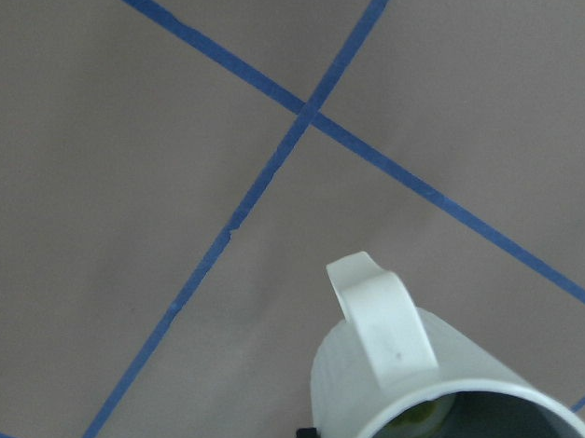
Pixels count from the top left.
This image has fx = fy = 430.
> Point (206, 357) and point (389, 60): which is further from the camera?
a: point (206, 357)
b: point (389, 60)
a
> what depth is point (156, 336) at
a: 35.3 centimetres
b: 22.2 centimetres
a
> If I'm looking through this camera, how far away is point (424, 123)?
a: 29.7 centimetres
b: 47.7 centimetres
a
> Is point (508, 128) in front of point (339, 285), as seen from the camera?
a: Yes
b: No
b
